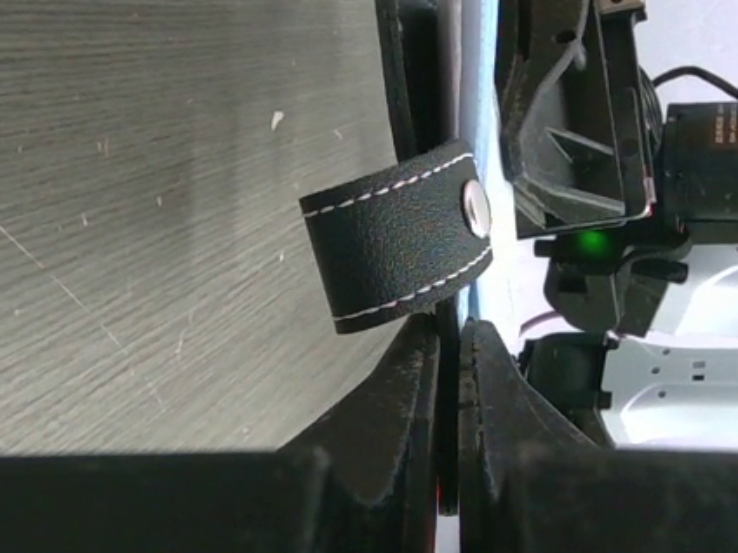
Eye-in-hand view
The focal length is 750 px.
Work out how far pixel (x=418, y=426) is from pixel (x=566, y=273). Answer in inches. 12.7
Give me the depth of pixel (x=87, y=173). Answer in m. 0.228
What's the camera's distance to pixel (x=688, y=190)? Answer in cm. 34.2
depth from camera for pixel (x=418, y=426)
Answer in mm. 90
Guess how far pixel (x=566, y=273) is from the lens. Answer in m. 0.395
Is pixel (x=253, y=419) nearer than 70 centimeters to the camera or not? yes
